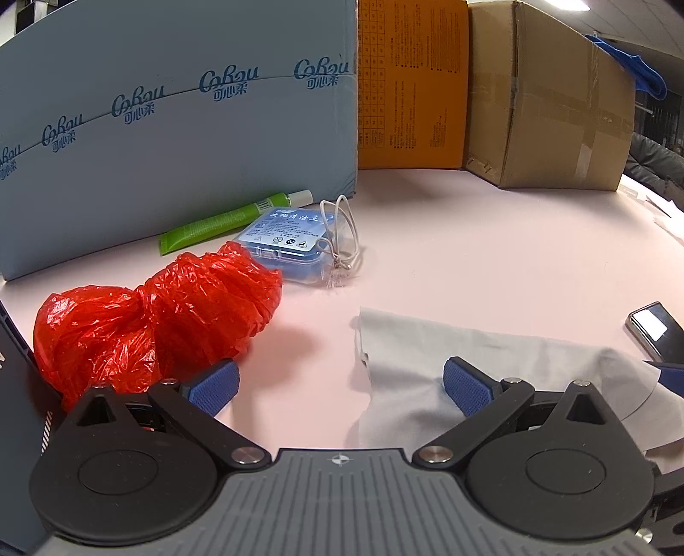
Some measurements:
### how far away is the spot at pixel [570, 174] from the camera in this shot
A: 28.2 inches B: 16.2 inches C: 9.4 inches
B

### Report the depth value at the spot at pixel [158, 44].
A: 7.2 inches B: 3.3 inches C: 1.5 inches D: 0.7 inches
A

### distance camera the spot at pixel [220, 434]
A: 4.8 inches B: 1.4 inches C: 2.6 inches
C

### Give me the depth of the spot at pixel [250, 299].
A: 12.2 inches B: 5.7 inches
B

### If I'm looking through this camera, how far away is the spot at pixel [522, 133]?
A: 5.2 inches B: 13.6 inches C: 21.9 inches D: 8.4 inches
B

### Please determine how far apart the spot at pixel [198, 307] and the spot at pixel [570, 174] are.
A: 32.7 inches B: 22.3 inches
B

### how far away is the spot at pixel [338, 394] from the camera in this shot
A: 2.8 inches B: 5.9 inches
B

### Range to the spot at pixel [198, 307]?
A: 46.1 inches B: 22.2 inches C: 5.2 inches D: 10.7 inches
C

